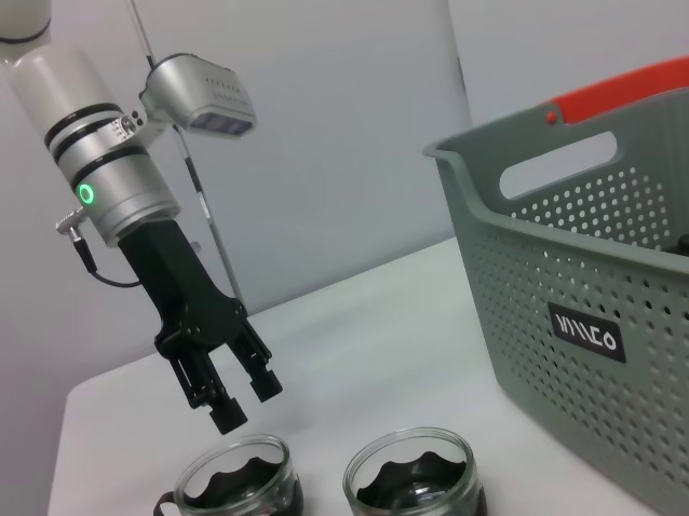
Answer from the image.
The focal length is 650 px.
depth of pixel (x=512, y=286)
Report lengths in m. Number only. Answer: 0.401
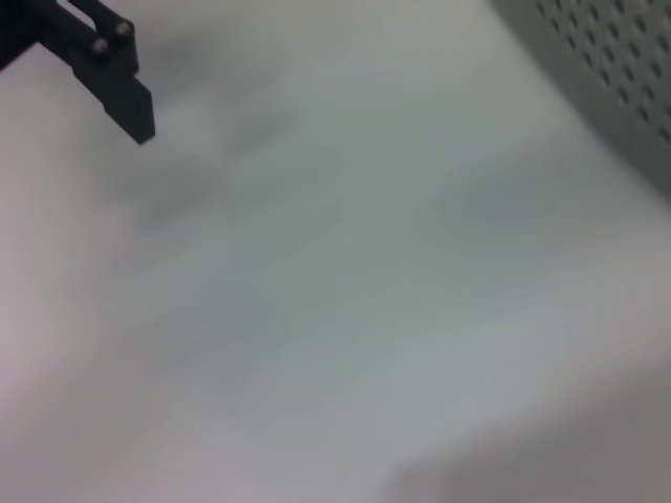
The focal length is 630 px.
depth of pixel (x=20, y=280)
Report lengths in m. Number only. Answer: 0.296
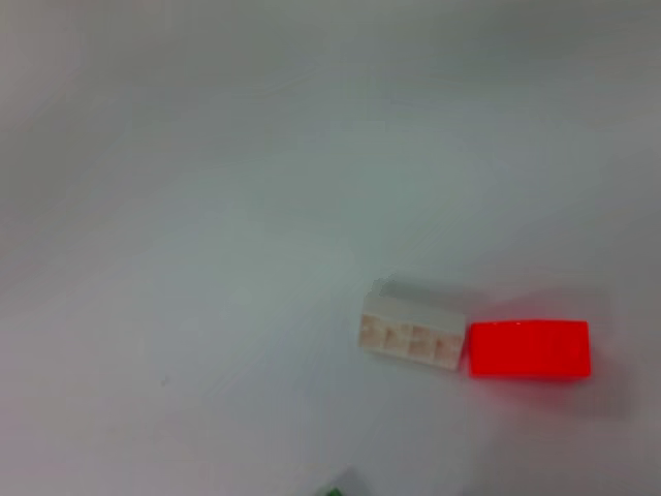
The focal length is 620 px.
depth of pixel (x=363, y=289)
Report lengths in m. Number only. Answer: 0.209
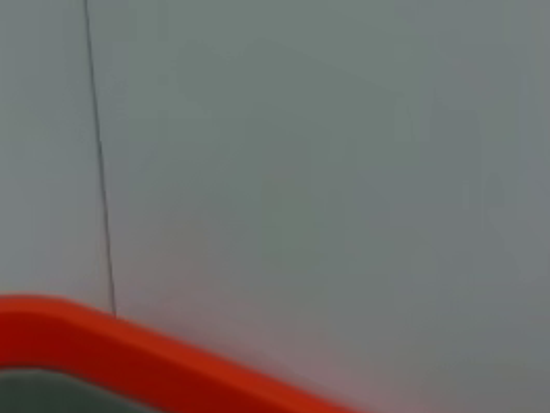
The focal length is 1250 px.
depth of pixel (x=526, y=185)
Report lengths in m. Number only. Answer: 0.316
